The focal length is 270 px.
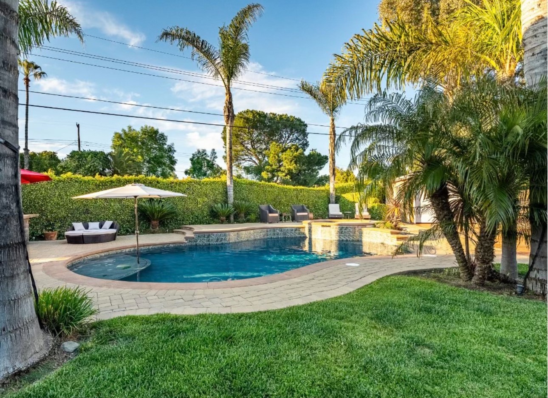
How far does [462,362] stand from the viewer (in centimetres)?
249

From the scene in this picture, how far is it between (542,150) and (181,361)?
207 inches

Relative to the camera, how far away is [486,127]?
4305 mm

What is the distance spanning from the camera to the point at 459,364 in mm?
2455

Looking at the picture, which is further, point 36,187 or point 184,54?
point 184,54

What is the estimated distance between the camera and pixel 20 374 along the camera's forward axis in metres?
2.26

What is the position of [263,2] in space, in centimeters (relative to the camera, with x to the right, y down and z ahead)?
(-55, -1002, 1371)

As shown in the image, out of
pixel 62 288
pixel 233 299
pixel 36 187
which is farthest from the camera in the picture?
pixel 36 187

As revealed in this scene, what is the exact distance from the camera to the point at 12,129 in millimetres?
2445

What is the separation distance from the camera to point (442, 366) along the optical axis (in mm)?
2424

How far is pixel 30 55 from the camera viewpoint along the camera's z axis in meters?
7.26

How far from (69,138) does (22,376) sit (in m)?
35.7

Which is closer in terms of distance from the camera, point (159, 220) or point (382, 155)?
point (382, 155)

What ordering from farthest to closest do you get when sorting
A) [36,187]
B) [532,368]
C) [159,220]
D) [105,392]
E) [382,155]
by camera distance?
[159,220] → [36,187] → [382,155] → [532,368] → [105,392]

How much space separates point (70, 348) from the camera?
2684 millimetres

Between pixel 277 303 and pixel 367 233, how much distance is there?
932 cm

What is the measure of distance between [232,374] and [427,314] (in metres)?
2.78

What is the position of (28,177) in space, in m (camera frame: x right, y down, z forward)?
(-6.45, -0.57, 7.05)

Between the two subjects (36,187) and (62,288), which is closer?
(62,288)

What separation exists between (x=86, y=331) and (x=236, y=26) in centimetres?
1509

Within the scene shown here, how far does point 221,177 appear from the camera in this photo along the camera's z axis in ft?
55.0

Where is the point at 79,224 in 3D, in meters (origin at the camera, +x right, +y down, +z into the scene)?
(-7.64, 1.01, 10.56)

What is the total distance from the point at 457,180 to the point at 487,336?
2.63 metres
